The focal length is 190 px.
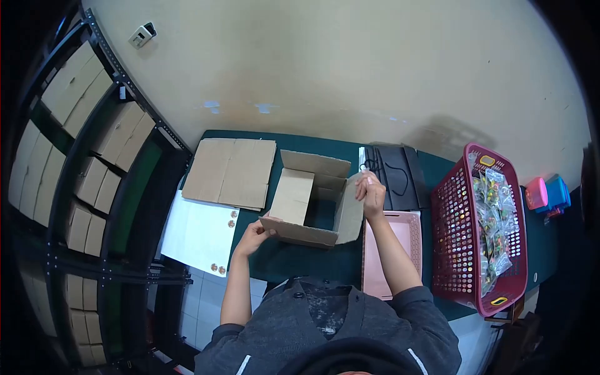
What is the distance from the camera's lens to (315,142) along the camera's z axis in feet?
2.795

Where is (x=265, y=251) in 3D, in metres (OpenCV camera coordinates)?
(-0.139, 0.225, 0.669)

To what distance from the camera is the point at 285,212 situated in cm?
52.9

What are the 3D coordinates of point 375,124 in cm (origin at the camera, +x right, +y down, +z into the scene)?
(30.4, -27.9, 73.2)

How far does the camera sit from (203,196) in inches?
29.51

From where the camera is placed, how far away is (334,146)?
0.854 meters

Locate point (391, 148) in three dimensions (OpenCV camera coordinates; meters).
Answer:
(0.397, -0.189, 0.785)

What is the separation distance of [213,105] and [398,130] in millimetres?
837

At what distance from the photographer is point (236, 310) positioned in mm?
391

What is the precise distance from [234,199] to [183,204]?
26.6cm

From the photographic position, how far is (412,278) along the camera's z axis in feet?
1.219

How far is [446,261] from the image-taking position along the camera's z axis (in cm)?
48.9

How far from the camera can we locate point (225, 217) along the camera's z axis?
73.0 cm

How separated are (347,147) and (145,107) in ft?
3.486

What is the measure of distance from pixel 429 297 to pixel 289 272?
454mm

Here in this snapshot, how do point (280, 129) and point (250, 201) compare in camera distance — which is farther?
point (280, 129)

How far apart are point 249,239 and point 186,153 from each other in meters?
1.078

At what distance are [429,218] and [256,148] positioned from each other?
2.655 ft

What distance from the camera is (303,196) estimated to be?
549 millimetres
